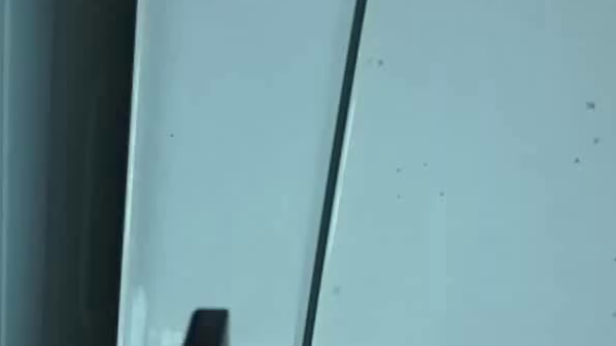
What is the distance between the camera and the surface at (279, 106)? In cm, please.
roughly 29.6 centimetres
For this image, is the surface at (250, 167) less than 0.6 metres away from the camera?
yes
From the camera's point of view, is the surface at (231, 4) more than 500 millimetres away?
no
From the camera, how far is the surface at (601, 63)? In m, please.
roughly 0.290 metres
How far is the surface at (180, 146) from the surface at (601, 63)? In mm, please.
roughly 162 millimetres
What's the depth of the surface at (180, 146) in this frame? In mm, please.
roughly 301 millimetres
